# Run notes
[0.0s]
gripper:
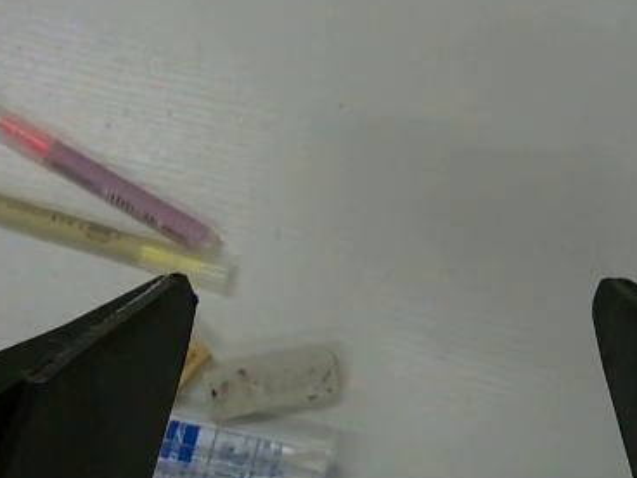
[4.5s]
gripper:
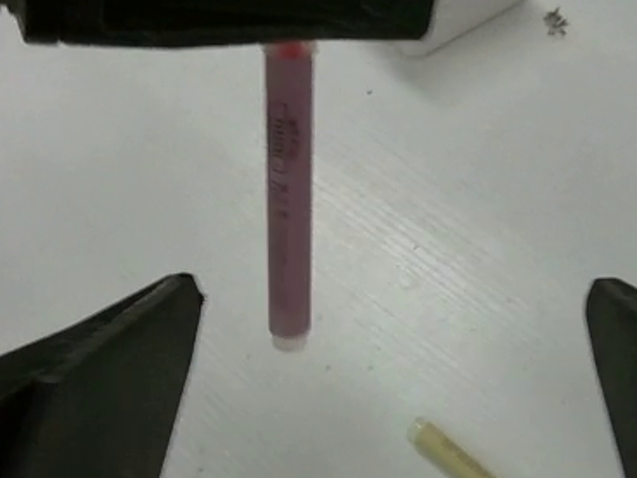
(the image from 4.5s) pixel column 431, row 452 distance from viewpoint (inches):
12.1
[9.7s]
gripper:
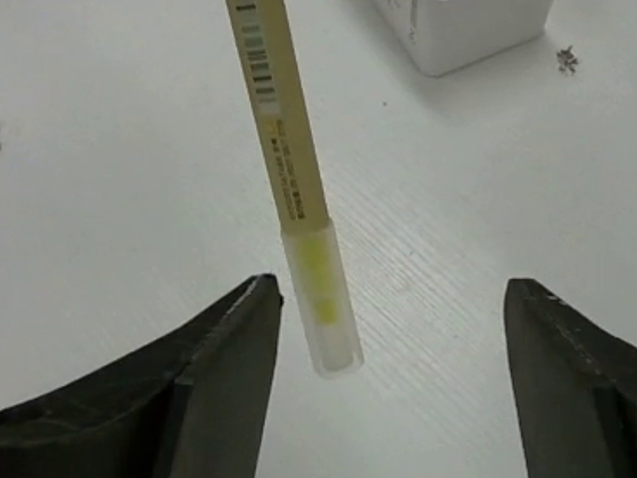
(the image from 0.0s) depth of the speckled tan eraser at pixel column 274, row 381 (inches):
11.3
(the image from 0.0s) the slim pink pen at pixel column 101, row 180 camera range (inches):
11.8
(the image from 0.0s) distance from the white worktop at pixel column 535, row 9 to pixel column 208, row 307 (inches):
8.5
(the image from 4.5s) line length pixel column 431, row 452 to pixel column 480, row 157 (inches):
6.1
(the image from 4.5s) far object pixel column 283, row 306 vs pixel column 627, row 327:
pixel column 283, row 306
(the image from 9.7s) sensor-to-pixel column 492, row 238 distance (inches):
14.5
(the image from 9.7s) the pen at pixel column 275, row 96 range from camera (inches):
5.0
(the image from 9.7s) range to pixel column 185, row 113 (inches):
16.5
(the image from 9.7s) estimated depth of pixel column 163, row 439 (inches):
3.3
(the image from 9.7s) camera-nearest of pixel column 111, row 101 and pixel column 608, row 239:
pixel column 608, row 239
